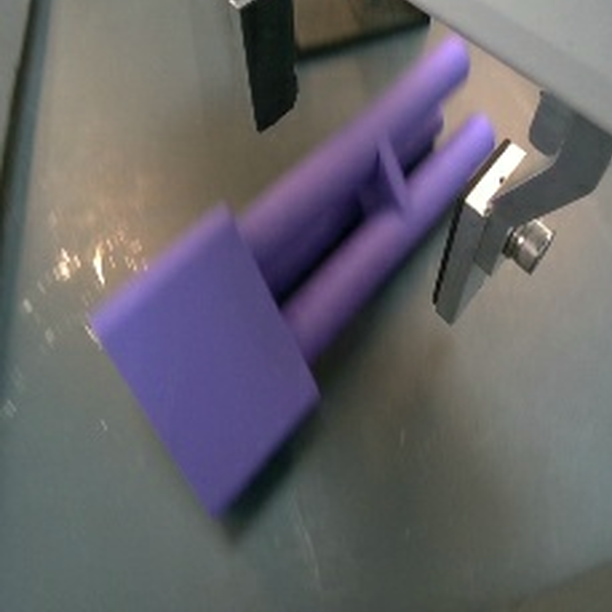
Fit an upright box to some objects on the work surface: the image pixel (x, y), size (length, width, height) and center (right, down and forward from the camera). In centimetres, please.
1. purple plastic object: [199, 340]; [3.9, 3.8, 5.5]; [-2.3, 1.4, 12.5] cm

